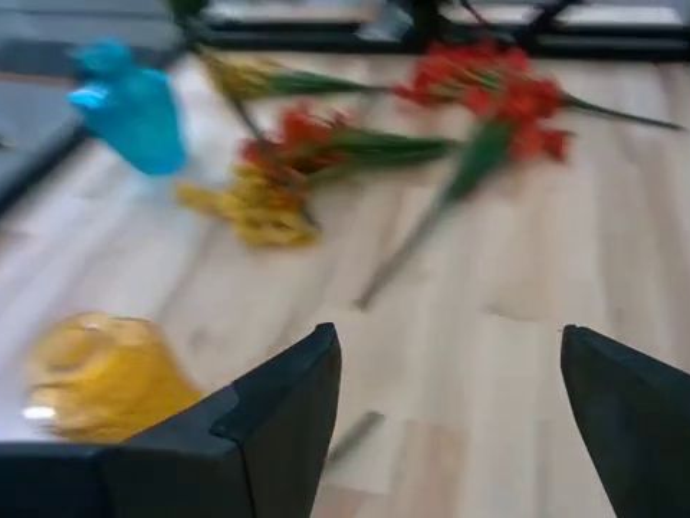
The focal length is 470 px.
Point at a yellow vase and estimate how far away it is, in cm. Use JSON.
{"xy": [111, 387], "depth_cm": 24.2}
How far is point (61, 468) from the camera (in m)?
0.04
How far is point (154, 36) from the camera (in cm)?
288.2
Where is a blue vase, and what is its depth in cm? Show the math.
Pixel: (124, 102)
Edge pixels: (104, 140), (159, 72)
Size in the image = √((159 - 104)² + (140 - 72)²) = 87 px
Actual size ≈ 8.7 cm
Distance from the camera = focal length · actual size / size in the image = 470 · 8.7 / 87 = 47.0 cm
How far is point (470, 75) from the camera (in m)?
0.55
